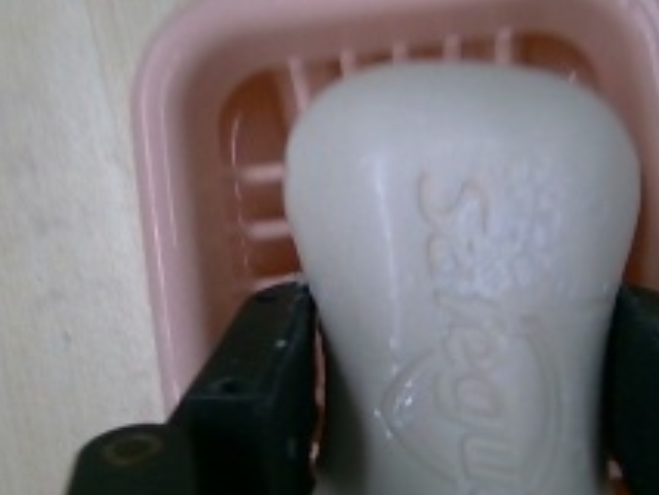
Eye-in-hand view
[request] What's the z-distance of the point at (406, 471) from the camera?
[reply] ~2.8 inches.
[request] Which one is closer to the lens, the point at (283, 326) or the point at (276, 63), in this image?
[reply] The point at (283, 326).
[request] So how far away from us is the point at (323, 66) in this picture?
[reply] ~4.2 inches.
[request] Tell me the distance from the camera to the point at (140, 348).
[reply] ~5.4 inches.
[request] How far does the point at (539, 317) lie from the point of view of this shot?
[reply] ~2.7 inches.
[request] How far back from the lens is the point at (245, 344)?
[reply] ~3.0 inches.
[request] How far off is the point at (539, 317) from the point at (140, 348)?
[reply] ~3.6 inches.
